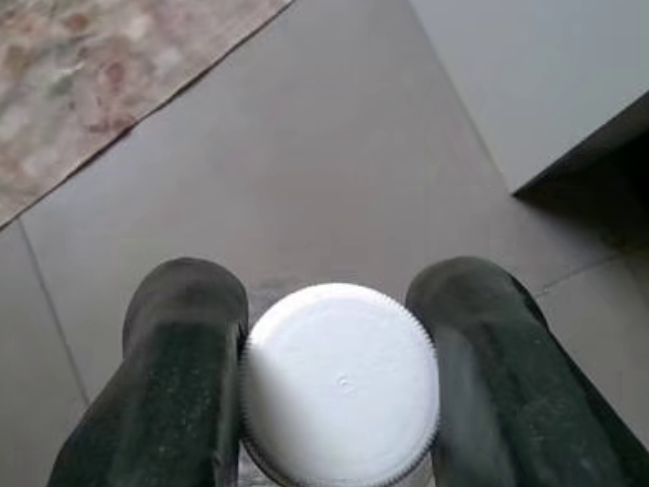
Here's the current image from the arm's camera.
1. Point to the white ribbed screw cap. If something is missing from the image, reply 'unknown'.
[338, 391]
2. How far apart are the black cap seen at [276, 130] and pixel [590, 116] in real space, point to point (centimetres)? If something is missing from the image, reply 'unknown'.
unknown
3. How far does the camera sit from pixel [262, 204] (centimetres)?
72.6
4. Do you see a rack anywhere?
no
